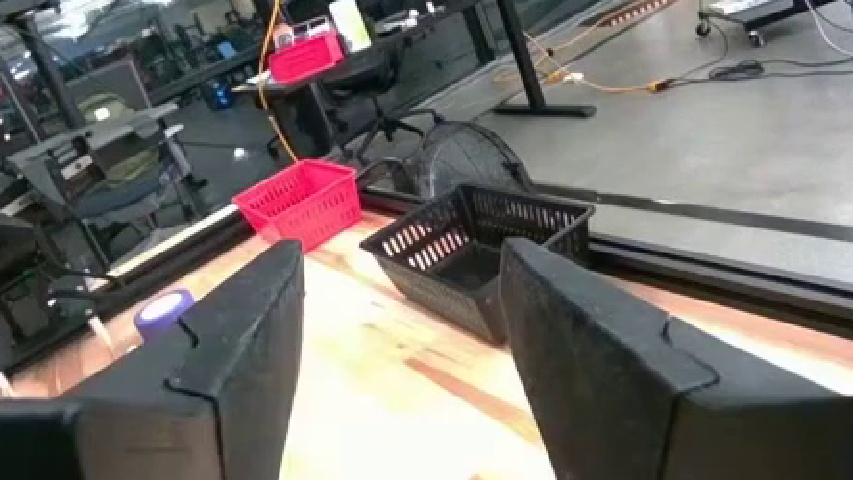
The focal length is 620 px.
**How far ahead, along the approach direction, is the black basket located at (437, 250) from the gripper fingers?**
14.6 inches or so.

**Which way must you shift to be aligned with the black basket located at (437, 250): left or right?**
Looks like right.

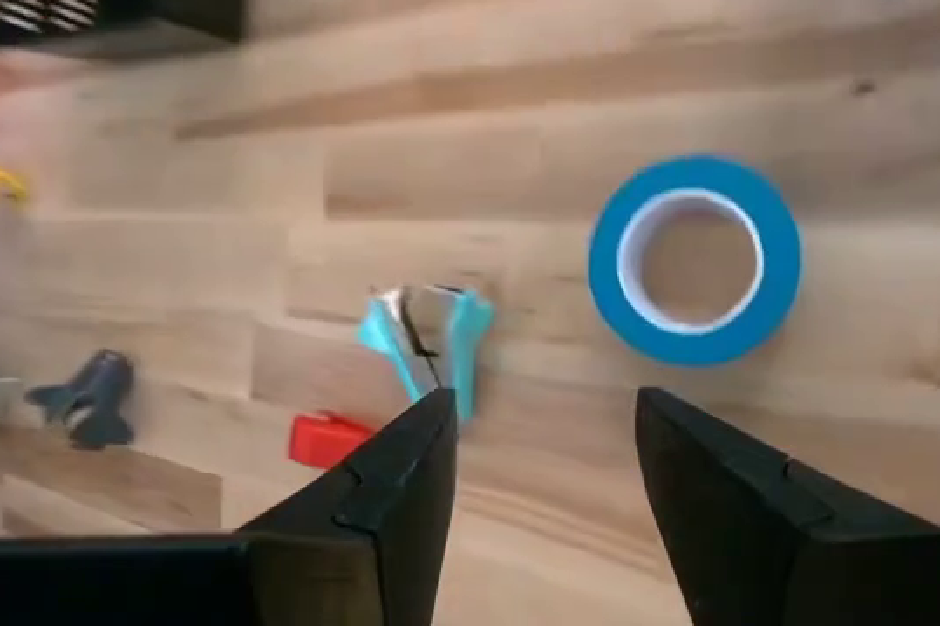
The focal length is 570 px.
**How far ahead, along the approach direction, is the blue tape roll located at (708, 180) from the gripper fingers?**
2.8 inches or so.

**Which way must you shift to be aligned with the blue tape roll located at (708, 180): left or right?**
Looks like right.

